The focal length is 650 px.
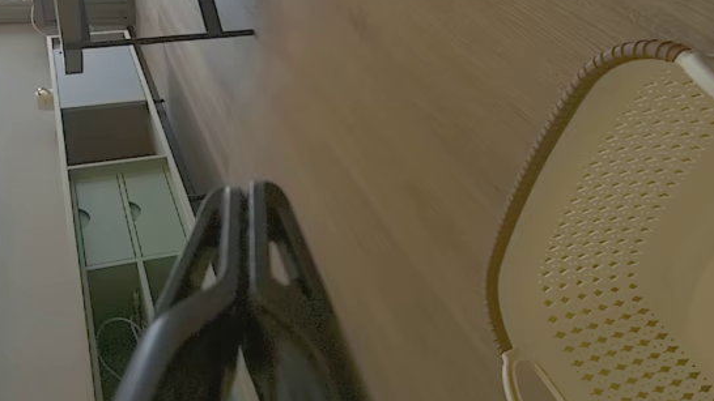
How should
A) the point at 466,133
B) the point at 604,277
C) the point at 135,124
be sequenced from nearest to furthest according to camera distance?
the point at 604,277
the point at 466,133
the point at 135,124

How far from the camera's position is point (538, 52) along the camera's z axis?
0.699 meters

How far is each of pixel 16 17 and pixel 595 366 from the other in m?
3.536

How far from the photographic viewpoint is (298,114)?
1.373 m

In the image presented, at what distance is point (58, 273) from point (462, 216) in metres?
1.640

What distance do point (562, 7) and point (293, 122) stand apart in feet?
2.716

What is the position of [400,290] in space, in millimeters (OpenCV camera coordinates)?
(64, 138, 1079)

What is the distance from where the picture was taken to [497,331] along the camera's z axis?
551 millimetres

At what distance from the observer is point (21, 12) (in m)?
3.216

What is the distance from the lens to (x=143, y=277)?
1731mm

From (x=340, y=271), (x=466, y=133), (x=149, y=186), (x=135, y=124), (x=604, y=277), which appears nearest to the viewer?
(x=604, y=277)

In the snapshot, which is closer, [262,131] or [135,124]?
[262,131]

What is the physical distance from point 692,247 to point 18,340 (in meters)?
1.850

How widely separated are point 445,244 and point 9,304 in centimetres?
158.3

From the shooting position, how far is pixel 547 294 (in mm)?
548

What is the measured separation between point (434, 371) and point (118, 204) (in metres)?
1.178

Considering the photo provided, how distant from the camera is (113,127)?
221.8 centimetres

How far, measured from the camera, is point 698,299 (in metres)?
0.564

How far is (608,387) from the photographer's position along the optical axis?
0.560m

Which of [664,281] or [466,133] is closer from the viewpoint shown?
[664,281]

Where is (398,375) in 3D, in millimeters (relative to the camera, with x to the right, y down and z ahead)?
(61, 280, 1137)

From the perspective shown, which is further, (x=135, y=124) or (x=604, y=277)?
(x=135, y=124)

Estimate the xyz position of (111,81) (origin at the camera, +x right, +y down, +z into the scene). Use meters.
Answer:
(-0.909, -0.434, 2.284)
